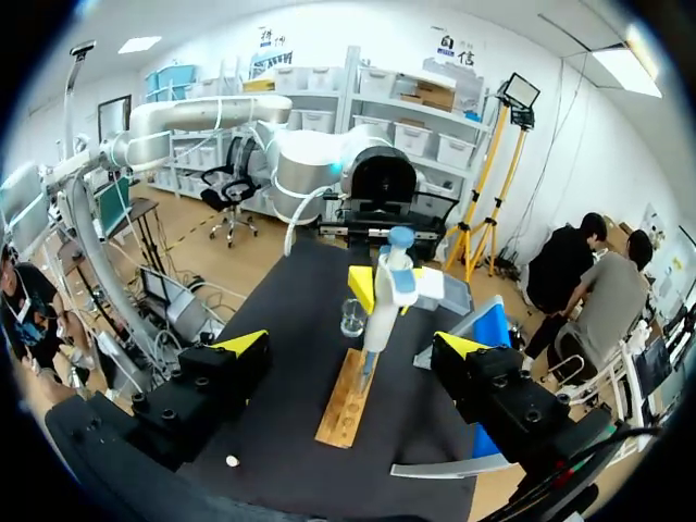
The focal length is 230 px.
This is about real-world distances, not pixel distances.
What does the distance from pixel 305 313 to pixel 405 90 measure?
206.4 cm

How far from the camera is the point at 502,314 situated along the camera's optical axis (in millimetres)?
324

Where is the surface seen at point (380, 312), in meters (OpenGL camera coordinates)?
(0.024, -0.049, -0.193)

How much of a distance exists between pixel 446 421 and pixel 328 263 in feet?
2.013

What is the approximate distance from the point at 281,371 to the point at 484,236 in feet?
6.537

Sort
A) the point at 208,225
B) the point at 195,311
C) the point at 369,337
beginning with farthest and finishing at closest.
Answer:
the point at 208,225 > the point at 195,311 > the point at 369,337

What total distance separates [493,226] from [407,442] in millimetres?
1967

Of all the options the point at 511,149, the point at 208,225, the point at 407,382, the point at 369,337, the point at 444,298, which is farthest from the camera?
the point at 208,225

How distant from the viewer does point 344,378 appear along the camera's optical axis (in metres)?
0.458

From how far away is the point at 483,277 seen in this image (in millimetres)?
2118

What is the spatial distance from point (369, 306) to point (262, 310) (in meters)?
0.495

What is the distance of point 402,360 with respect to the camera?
1.722ft

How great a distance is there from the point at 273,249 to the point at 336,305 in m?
1.553

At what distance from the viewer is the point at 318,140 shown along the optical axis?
0.358 metres

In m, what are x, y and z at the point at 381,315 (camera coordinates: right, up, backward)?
(0.025, -0.053, -0.195)

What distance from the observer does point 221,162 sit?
214.0cm

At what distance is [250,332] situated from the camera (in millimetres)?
528

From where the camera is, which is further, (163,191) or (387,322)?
(163,191)

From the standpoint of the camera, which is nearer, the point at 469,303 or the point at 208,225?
the point at 469,303

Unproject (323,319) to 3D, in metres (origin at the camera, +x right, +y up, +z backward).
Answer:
(-0.079, -0.174, -0.605)

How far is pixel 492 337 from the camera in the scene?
1.017 ft

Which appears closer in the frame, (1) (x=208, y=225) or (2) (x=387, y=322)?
(2) (x=387, y=322)

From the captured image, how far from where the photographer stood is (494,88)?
1.434m
